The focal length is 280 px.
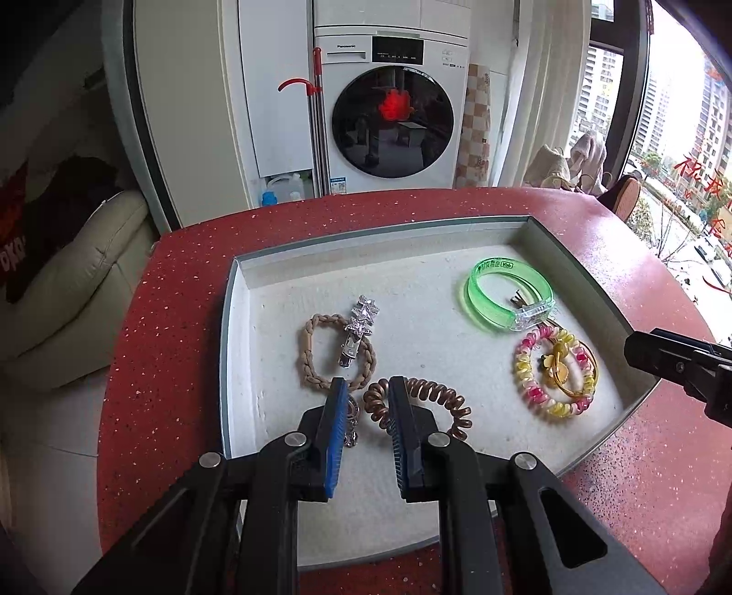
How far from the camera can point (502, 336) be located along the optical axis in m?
0.192

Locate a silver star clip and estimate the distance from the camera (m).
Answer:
(359, 325), 0.189 m

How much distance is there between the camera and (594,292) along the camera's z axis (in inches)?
7.50

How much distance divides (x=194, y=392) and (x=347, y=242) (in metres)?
0.165

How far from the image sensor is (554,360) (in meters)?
0.170

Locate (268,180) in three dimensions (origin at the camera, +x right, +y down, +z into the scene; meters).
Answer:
(-0.421, -0.556, 1.037)

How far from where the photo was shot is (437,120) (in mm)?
937

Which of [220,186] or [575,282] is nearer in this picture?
[575,282]

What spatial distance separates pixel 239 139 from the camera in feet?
2.129

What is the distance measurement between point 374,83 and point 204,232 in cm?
90.9

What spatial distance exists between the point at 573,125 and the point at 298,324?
117.4 centimetres

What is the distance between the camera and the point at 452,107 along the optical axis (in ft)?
2.945

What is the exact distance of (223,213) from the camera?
78.6 centimetres

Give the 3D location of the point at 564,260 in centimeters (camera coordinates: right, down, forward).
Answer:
(18.7, -5.0, 22.0)

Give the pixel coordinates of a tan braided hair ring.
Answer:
(307,348)

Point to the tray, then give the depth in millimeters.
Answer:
[229, 343], 159 millimeters

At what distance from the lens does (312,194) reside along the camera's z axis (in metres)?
1.106

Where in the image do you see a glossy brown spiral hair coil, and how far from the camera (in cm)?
[439, 398], 14.8 cm

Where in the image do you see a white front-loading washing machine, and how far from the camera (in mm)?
(394, 119), 910 mm

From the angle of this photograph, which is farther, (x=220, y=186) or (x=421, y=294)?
(x=220, y=186)

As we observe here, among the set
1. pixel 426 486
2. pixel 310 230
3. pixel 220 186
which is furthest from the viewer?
pixel 220 186

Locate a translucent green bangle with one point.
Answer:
[485,316]

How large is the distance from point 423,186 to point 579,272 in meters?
1.108
